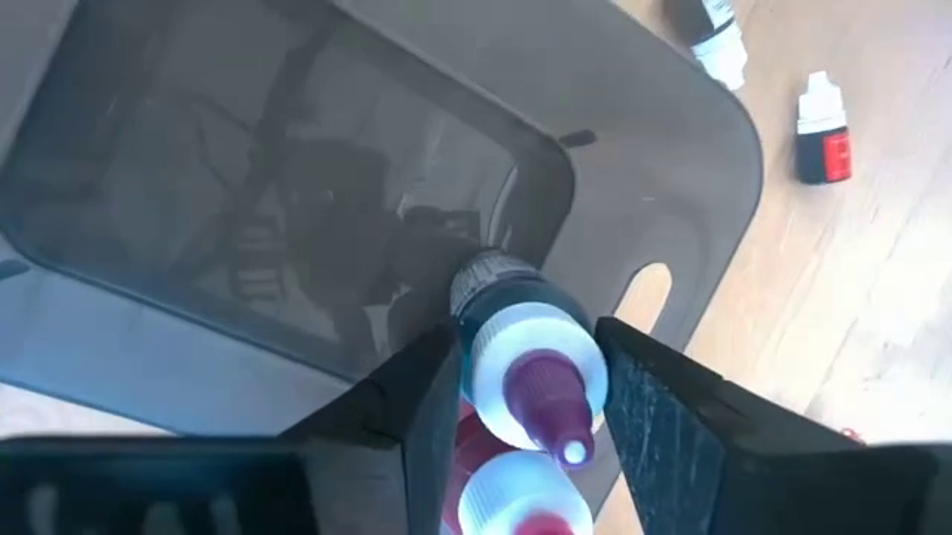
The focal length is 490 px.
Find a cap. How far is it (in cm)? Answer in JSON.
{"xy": [543, 388], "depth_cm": 9.2}
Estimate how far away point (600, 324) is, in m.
0.10
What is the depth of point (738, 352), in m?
0.23
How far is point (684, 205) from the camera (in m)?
0.21
